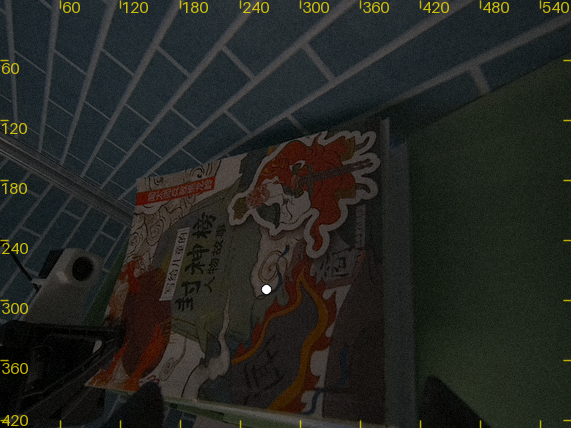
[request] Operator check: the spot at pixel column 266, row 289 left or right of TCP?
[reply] Left
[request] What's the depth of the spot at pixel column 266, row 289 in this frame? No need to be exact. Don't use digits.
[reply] Twenty centimetres
